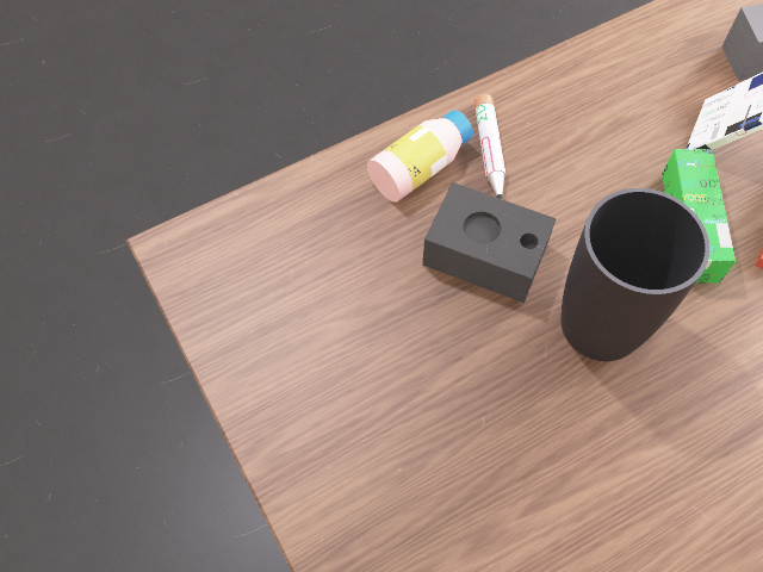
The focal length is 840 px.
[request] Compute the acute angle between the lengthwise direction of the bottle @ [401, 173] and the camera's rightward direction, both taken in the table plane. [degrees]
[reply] 41°
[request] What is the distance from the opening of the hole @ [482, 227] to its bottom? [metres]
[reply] 0.006 m
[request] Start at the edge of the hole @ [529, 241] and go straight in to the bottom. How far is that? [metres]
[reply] 0.011 m
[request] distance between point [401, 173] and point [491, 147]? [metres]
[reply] 0.093 m
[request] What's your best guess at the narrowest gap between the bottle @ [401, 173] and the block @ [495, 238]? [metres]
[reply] 0.027 m
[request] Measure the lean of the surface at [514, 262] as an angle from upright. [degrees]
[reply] 90°
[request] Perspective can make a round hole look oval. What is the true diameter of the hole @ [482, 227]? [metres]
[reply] 0.030 m
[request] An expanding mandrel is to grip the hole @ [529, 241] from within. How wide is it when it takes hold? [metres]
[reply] 0.015 m
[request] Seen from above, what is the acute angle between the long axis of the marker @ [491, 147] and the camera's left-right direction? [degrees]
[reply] 86°
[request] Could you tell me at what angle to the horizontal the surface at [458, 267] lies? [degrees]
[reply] 90°
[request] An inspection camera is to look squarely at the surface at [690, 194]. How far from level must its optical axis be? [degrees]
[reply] 90°
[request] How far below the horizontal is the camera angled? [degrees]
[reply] 62°
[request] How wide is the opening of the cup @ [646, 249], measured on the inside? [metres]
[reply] 0.076 m
